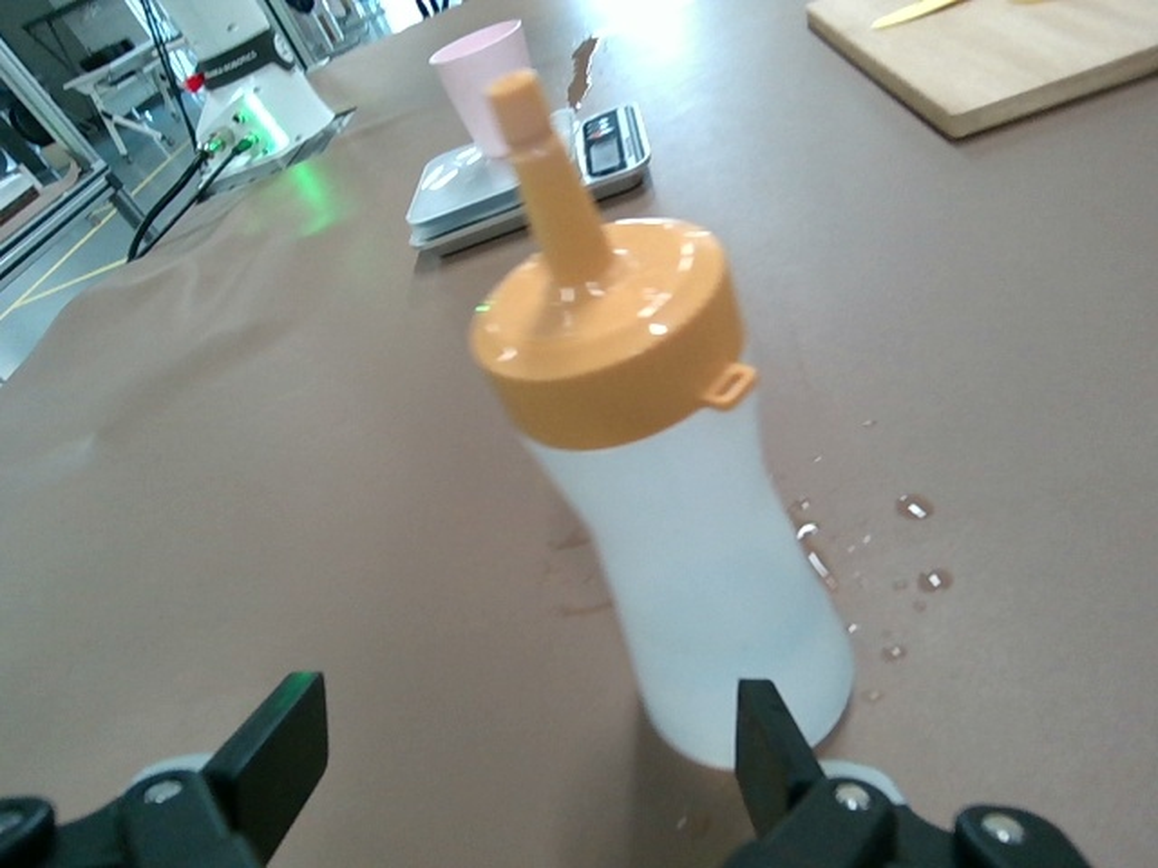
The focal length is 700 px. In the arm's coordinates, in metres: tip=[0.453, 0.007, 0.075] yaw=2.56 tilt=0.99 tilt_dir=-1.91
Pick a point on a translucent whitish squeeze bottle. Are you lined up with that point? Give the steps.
Translucent whitish squeeze bottle: pixel (608, 342)
Spot straight below the gripper: (642, 812)
Error right in the image ≈ 0.044 m (as if seen from straight overhead; perspective puts the point's pixel left of the landing spot)
Error up in the image ≈ 0.018 m
Image right, in the arm's axes = (cos(yaw), sin(yaw)) = (cos(2.56), sin(2.56)) = (-0.836, 0.549)
Image up, in the arm's axes = (-sin(yaw), cos(yaw)) = (-0.549, -0.836)
Move = error right * image right + error up * image up = 0.044 * (-0.836, 0.549) + 0.018 * (-0.549, -0.836) = (-0.047, 0.009) m
Target = tip + move = (0.453, 0.007) + (-0.047, 0.009) = (0.406, 0.016) m
Length of the move = sqrt((-0.047)^2 + 0.009^2) = 0.048 m
Lined up (within 0.02 m)? 0.048 >= 0.02, so no
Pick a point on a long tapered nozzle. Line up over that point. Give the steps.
Long tapered nozzle: pixel (556, 199)
Spot straight below the gripper: (642, 812)
Error right in the image ≈ 0.043 m (as if seen from straight overhead; perspective puts the point's pixel left of the landing spot)
Error up in the image ≈ 0.035 m
Image right, in the arm's axes = (cos(yaw), sin(yaw)) = (cos(2.56), sin(2.56)) = (-0.836, 0.549)
Image up, in the arm's axes = (-sin(yaw), cos(yaw)) = (-0.549, -0.836)
Move = error right * image right + error up * image up = 0.043 * (-0.836, 0.549) + 0.035 * (-0.549, -0.836) = (-0.055, -0.006) m
Target = tip + move = (0.453, 0.007) + (-0.055, -0.006) = (0.398, 0.001) m
Length of the move = sqrt((-0.055)^2 + (-0.006)^2) = 0.055 m
Already lined up (within 0.02 m)? 0.055 >= 0.02, so no
